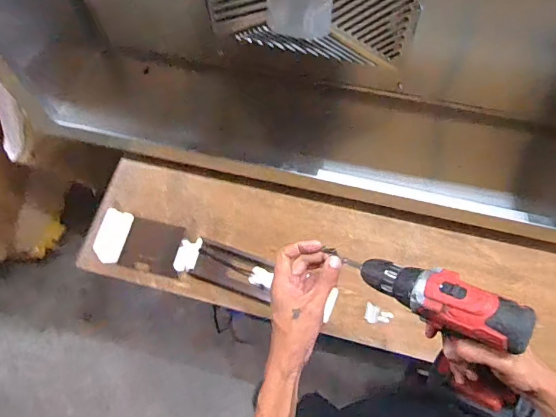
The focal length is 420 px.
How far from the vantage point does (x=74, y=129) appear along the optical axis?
0.836m

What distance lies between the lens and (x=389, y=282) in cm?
45.3

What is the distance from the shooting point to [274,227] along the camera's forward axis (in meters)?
0.816

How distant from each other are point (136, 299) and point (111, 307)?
131 mm

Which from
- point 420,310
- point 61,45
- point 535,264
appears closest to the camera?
point 420,310

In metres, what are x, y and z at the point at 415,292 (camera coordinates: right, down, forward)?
(0.143, 0.087, 0.423)

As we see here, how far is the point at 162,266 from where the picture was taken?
81.0 cm

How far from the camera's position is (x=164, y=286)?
799mm

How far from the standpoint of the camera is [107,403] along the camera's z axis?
4.843 feet

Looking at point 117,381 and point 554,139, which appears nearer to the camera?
point 554,139

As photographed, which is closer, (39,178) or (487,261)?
(487,261)

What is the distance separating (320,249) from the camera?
525 mm

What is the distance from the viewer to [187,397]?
4.694ft

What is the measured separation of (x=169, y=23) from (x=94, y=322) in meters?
1.022

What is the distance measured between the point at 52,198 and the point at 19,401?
2.333ft

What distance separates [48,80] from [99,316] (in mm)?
922

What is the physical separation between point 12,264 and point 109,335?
415 mm

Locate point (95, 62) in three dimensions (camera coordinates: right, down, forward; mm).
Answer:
(-383, -309, 917)

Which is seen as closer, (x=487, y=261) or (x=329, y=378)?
(x=487, y=261)

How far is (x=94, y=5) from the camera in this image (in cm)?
88.5

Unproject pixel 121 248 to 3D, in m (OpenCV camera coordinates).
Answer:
(-0.305, 0.079, 0.850)

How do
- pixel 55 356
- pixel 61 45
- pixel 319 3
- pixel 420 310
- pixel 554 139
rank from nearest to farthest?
pixel 420 310, pixel 319 3, pixel 61 45, pixel 554 139, pixel 55 356

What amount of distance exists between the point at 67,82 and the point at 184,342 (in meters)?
0.924
